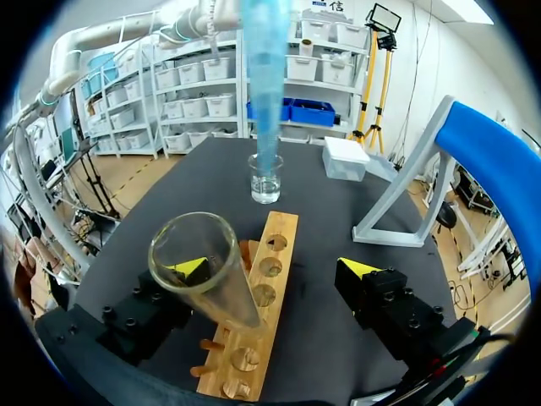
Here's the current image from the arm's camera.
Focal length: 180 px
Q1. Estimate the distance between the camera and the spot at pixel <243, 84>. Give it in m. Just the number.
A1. 1.46

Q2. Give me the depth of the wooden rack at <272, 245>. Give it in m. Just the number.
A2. 0.19

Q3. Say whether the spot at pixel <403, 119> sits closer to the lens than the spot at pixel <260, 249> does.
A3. nope

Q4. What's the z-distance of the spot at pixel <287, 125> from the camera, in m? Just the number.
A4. 2.00

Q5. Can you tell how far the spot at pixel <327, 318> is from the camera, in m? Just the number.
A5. 0.19

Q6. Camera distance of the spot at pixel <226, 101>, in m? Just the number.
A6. 1.57

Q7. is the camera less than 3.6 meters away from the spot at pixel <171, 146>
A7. yep

